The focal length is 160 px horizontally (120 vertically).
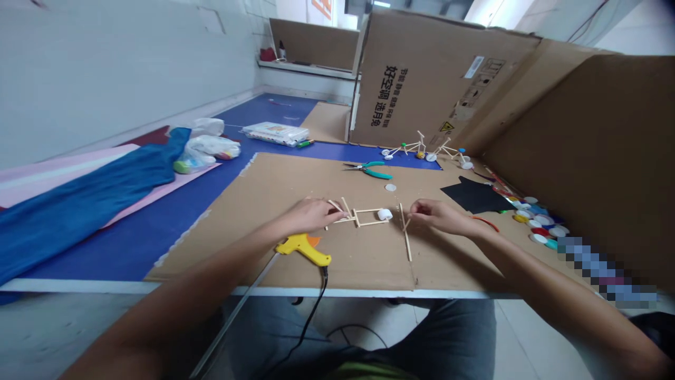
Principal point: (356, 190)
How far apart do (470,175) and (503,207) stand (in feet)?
0.637

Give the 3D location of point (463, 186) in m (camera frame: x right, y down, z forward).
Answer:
(0.364, -0.016, 0.561)

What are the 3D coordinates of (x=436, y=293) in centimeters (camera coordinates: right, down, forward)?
(14.8, 25.3, 30.5)

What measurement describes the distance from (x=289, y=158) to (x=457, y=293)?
0.609m

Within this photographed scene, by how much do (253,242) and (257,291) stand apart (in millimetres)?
117

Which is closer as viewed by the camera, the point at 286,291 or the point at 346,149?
the point at 286,291

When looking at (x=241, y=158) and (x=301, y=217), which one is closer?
(x=301, y=217)

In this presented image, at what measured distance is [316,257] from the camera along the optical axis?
0.983ft

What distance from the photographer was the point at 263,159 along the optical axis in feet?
1.694

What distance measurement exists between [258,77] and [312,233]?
1.399 meters

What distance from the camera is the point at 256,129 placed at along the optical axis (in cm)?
63.1

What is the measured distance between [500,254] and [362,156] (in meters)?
0.541

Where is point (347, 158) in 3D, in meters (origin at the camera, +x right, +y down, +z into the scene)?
(-0.037, -0.164, 0.642)

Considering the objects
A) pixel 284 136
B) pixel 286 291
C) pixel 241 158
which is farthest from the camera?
pixel 284 136

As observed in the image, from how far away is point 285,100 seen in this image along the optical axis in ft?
3.270

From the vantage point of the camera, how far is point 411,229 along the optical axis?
40.3cm

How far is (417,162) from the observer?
0.672m

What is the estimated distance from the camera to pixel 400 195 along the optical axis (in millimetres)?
492

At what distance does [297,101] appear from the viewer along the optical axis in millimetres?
1027

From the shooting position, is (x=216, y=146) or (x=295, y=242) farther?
(x=216, y=146)

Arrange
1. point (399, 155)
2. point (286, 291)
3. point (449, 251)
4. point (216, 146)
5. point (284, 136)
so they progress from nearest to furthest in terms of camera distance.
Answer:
1. point (286, 291)
2. point (449, 251)
3. point (216, 146)
4. point (284, 136)
5. point (399, 155)

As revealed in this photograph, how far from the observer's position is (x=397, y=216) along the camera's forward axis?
432 millimetres

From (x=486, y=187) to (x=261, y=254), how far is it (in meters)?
0.675
